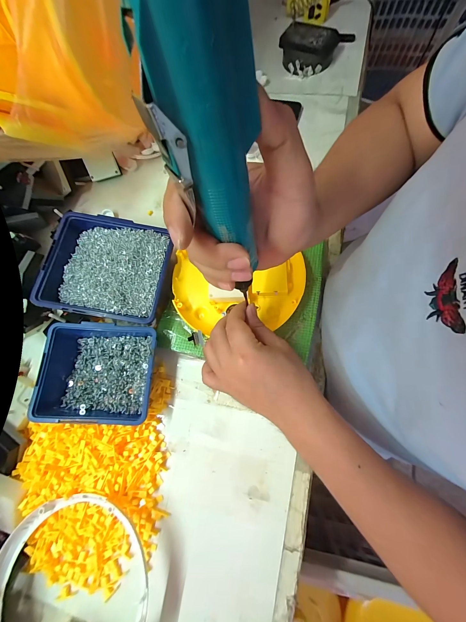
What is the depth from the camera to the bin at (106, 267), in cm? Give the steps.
Opposite edges: (42, 264), (170, 288)
True size parallel to the image plane ≈ 19.0 cm
Size in the image = √((170 − 42)² + (288 − 264)²) = 130 px
Focal length ≈ 230 px
Depth = focal length × true size ÷ size in the image = 230 × 19.0 ÷ 130 = 33.6 cm
